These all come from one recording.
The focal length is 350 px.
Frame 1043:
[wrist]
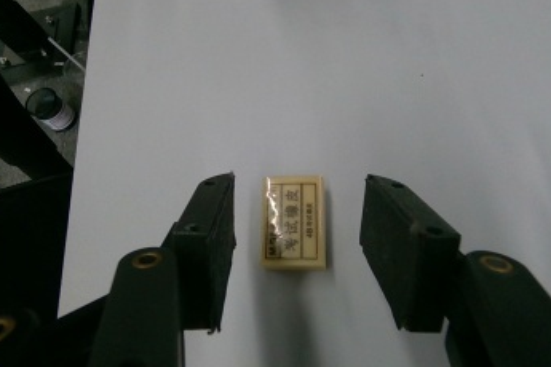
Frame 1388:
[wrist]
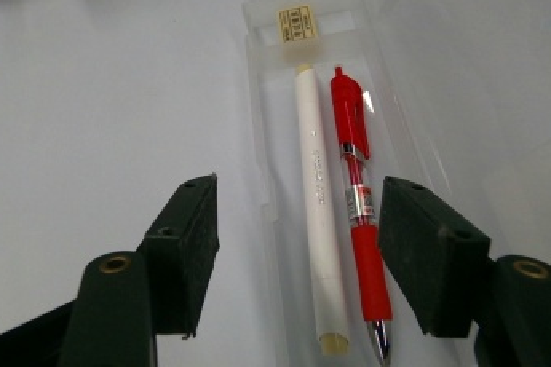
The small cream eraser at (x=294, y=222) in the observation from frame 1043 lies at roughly 122 millimeters from the camera.
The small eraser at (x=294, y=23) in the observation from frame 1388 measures 20 millimeters across.
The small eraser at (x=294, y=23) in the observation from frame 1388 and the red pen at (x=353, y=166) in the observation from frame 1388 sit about 101 millimeters from each other.
